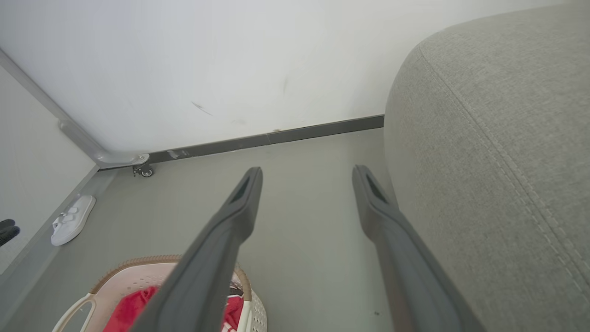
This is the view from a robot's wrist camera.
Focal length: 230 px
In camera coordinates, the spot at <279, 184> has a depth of 0.633 metres.
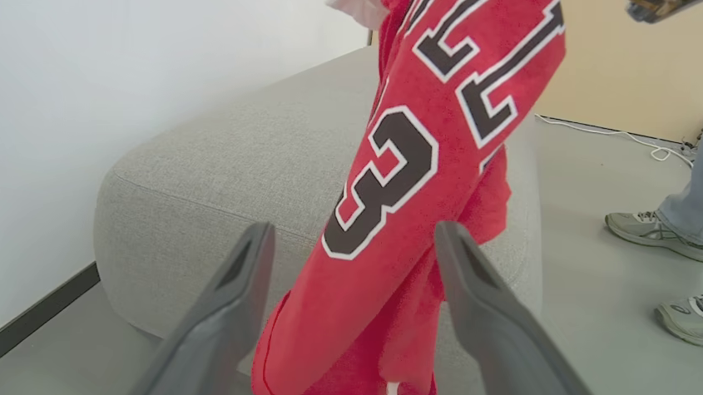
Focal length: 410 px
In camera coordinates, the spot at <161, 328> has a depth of 0.538 metres.
